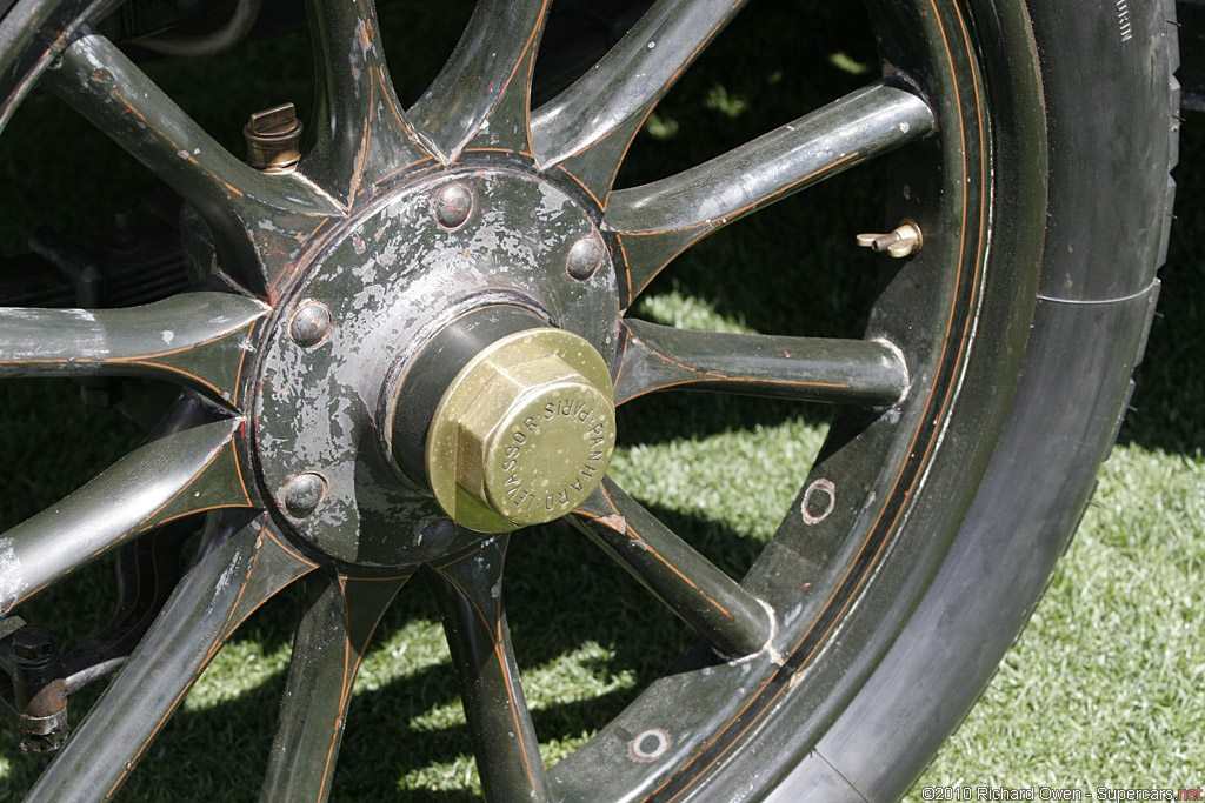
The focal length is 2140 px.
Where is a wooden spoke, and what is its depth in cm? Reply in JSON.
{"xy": [758, 174], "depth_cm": 102.4}
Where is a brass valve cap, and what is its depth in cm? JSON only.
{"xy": [521, 432], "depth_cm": 86.9}
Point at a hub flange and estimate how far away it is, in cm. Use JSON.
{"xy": [386, 335], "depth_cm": 89.2}
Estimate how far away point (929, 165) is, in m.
1.05
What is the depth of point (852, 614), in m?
1.11
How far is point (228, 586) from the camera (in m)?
0.92
